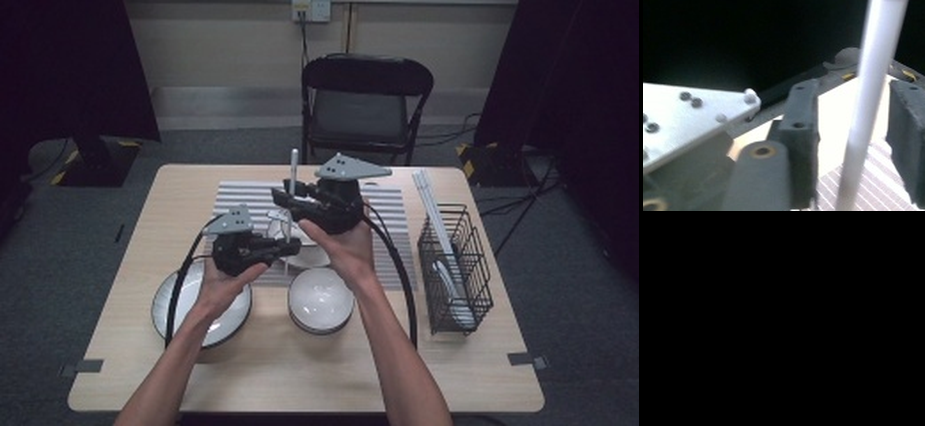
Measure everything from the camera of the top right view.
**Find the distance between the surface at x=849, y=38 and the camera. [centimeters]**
170.3 centimeters

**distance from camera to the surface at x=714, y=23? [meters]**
1.284 meters

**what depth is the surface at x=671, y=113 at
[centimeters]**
13.3 centimeters

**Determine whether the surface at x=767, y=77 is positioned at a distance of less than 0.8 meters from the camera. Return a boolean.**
false

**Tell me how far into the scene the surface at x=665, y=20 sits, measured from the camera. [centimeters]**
119.1 centimeters

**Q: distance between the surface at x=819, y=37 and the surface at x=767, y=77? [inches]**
14.1 inches

